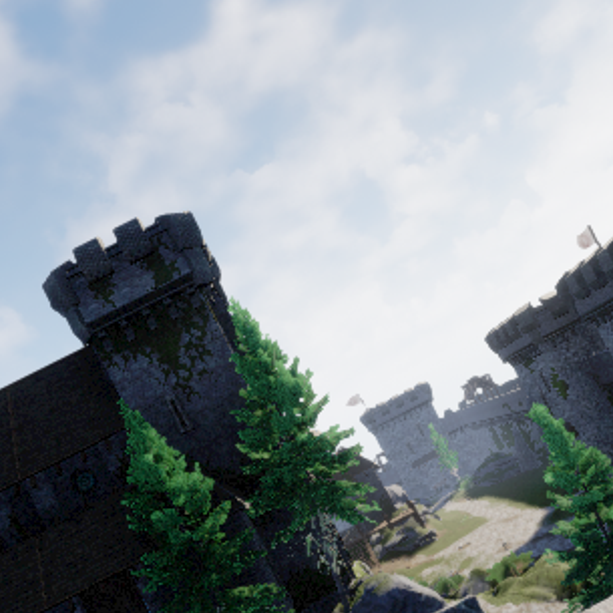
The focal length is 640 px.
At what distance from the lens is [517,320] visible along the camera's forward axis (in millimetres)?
55418

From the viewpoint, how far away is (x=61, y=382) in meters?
33.9

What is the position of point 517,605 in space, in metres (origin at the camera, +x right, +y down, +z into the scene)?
(10.85, 15.49, 30.79)

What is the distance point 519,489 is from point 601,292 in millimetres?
36356

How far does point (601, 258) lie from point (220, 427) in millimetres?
24786

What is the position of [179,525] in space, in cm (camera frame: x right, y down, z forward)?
(-500, 871, 2429)

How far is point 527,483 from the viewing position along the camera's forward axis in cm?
7153

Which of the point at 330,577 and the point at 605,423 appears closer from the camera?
the point at 330,577

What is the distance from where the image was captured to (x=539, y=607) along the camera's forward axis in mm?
29647

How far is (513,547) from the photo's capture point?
48.5m

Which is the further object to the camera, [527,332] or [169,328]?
[527,332]

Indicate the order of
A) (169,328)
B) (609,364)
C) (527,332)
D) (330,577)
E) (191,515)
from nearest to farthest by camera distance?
(191,515) < (330,577) < (169,328) < (609,364) < (527,332)

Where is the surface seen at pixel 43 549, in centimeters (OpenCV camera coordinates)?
(-1198, 1116, 2802)

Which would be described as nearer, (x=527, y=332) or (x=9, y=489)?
(x=9, y=489)

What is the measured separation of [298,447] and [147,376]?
10569 millimetres

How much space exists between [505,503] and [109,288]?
51279mm

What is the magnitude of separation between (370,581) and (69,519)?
14.3 meters

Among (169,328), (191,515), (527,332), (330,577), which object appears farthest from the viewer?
(527,332)

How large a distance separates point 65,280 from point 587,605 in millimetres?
27743

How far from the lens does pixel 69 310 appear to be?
32.2 m

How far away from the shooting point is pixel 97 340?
106ft

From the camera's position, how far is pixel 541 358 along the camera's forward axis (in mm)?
56370

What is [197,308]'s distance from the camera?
107ft
